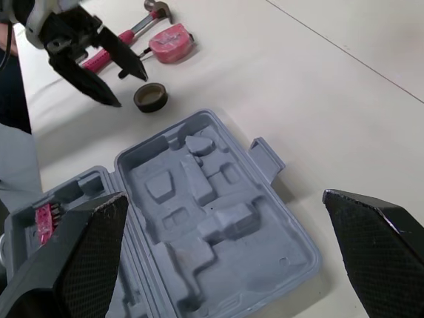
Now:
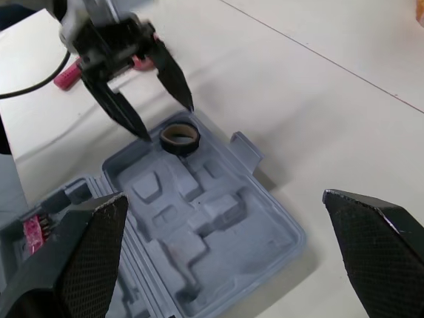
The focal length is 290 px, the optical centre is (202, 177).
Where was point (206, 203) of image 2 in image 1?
[218, 210]
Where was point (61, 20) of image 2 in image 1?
moved
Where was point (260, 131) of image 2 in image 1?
[284, 138]
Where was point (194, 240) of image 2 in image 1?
[203, 247]
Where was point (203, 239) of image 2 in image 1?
[212, 247]
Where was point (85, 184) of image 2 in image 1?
[98, 177]
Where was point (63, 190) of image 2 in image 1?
[76, 180]
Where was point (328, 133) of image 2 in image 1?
[358, 147]
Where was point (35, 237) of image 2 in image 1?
[46, 226]
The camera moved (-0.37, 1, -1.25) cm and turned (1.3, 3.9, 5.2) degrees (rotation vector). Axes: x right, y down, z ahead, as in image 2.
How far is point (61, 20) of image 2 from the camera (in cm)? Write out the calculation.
Same point in image 1: it moved, so can't triangulate
Depth by eye: about 25.6 cm
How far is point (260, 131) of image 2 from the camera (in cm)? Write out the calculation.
Same point in image 1: (284, 138)
Lens distortion: small
Without the rotation = (284, 138) rotated by (-1.3, -3.9, -5.2) degrees = (259, 139)
Disparity in y = 139 - 131 = 8 px, too small to triangulate
Depth by eye: about 32.2 cm
